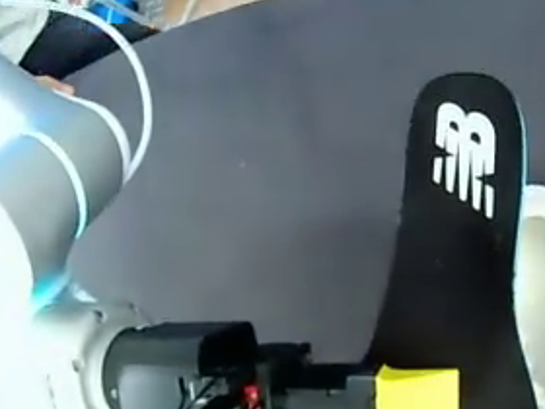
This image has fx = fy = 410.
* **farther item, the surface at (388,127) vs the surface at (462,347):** The surface at (388,127)
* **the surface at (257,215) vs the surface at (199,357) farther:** The surface at (257,215)
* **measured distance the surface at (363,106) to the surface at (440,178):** 12.0 inches
